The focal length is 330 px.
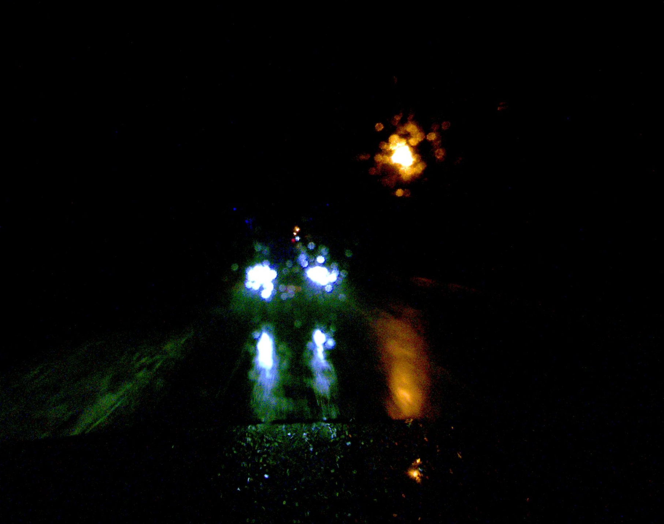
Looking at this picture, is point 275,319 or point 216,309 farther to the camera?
point 216,309

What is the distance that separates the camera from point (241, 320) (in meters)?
7.65

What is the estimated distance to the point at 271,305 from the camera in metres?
9.55

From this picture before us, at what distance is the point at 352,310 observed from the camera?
28.4ft

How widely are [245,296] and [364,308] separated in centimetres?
447

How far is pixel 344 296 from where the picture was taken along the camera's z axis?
11208 mm

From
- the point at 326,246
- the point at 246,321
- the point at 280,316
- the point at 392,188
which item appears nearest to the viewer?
the point at 246,321

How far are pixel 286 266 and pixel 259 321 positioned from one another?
1550 mm

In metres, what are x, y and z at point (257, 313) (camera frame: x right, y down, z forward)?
(-1.96, 1.35, 8.59)

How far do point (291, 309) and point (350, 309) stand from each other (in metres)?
1.60

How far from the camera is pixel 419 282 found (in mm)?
15481

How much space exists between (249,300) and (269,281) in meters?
2.51

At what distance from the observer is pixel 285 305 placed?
29.7ft

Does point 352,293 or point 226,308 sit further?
point 352,293

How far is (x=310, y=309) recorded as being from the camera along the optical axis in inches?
346

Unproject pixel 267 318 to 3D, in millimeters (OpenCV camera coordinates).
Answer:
(-1576, 1398, 8061)

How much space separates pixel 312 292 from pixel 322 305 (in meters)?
0.54

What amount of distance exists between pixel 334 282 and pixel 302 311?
25.0ft

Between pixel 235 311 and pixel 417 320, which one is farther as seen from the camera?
pixel 235 311

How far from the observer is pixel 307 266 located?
9465mm

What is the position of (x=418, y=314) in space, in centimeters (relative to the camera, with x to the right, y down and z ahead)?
(206, 126, 839)

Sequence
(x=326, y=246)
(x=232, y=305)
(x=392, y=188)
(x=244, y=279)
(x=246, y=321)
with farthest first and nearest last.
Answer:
(x=326, y=246), (x=392, y=188), (x=244, y=279), (x=232, y=305), (x=246, y=321)

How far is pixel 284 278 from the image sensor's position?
28.3 feet
